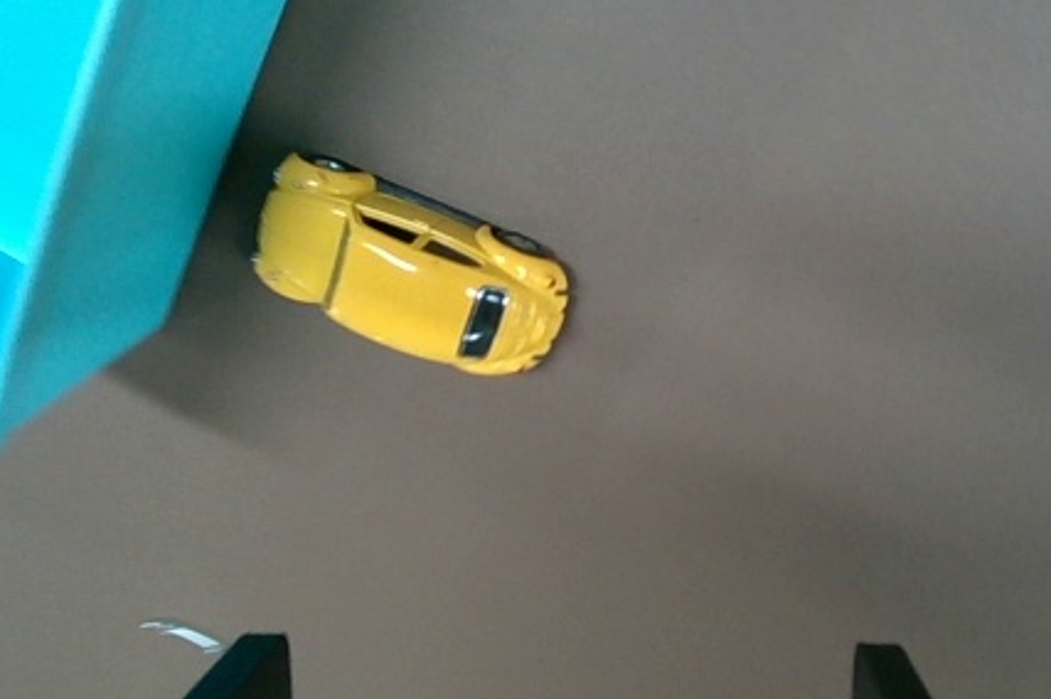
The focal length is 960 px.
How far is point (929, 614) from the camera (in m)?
0.35
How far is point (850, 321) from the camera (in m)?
0.32
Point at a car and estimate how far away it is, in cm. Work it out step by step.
Pixel: (441, 286)
Edge pixels: (262, 211), (556, 331)
Apparent size = sqrt((556 - 262)**2 + (331 - 211)**2) = 318 px
Actual size ~ 10.3 cm
Depth = focal length * actual size / apparent size = 960 * 10.3 / 318 = 31.1 cm
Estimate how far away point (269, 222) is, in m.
0.31
